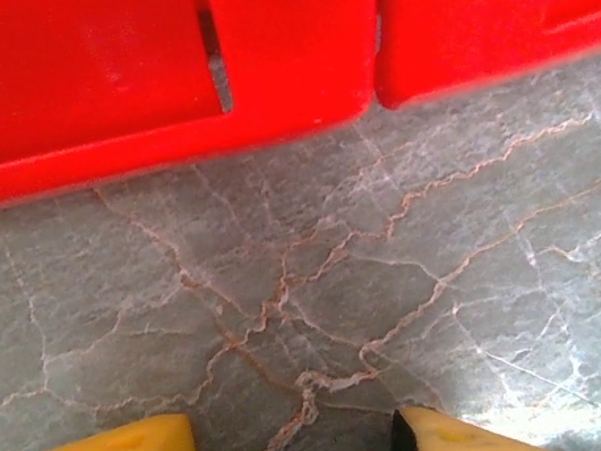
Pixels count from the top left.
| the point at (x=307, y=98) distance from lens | 2.1 inches |
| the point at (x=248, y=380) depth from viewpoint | 3.6 inches |
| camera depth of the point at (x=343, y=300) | 3.6 inches |
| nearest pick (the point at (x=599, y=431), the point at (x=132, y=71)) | the point at (x=132, y=71) |
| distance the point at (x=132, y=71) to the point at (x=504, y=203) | 2.7 inches |
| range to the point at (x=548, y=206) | 3.6 inches |
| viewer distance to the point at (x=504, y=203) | 3.6 inches |
